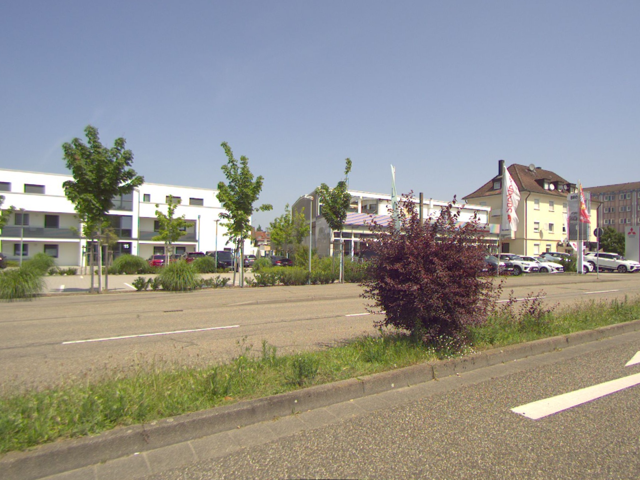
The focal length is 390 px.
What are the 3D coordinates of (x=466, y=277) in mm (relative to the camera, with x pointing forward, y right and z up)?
(4878, 1836, -445)

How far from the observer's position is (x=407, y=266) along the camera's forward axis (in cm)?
490

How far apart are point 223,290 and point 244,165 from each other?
4.74 meters

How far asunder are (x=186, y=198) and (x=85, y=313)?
4097 centimetres

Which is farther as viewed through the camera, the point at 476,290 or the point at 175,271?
the point at 175,271

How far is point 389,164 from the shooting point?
68.1ft

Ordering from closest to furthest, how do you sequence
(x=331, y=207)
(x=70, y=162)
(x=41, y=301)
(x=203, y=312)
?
(x=203, y=312)
(x=41, y=301)
(x=70, y=162)
(x=331, y=207)

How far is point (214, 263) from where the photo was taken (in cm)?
3013

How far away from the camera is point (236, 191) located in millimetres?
15886

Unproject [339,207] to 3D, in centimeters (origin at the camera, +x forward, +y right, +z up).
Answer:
(1881, 92, 149)

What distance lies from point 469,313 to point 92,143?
13.3 metres

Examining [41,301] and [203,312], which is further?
[41,301]

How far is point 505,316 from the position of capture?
6.52 metres

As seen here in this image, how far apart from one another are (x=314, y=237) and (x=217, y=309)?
23231 mm

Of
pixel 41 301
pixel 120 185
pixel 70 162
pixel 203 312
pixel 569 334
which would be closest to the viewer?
pixel 569 334

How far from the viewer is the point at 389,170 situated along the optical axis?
67.6 feet

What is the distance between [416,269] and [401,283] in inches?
11.0

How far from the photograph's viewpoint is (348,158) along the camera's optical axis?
1890cm

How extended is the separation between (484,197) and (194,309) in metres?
51.9

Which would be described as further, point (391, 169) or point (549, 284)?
point (391, 169)

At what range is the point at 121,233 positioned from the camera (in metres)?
43.5

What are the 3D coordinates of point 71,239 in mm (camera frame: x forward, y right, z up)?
(42731, -26489, 68)

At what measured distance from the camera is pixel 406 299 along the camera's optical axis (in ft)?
16.2
